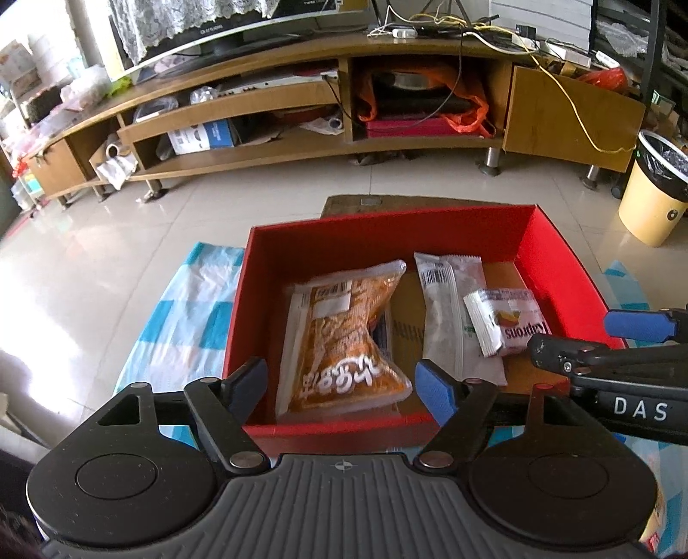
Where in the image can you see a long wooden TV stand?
(301,108)

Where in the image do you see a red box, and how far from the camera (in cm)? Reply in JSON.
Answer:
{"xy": [387, 228], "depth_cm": 28.2}

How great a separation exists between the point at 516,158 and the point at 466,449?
3.553 ft

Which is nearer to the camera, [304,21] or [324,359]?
[324,359]

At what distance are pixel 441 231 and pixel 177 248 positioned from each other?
731mm

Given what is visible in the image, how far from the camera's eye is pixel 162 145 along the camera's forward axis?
33.75 inches

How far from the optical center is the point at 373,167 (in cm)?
89.0

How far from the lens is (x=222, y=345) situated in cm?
27.6

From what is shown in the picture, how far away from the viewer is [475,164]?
86.6 centimetres

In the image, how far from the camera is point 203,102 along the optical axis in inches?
25.79

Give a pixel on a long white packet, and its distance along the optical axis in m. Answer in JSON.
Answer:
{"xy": [447, 310], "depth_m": 0.252}

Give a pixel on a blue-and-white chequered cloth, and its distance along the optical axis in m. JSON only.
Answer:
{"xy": [185, 318], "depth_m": 0.298}

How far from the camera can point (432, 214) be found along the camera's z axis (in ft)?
0.90

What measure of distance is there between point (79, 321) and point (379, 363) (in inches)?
35.55

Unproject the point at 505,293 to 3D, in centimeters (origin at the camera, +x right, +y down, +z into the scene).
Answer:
(13.7, 0.1, 25.0)

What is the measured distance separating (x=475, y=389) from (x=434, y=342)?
14.4 centimetres

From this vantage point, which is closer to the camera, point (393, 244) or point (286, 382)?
point (286, 382)

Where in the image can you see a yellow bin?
(654, 194)

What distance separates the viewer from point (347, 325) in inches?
8.70

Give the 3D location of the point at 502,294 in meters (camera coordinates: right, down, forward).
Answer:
(0.134, 0.002, 0.249)

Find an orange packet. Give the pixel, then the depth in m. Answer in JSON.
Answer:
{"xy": [344, 344], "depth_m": 0.209}

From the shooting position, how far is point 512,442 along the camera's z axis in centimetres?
6.1

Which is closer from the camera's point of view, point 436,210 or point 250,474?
point 250,474
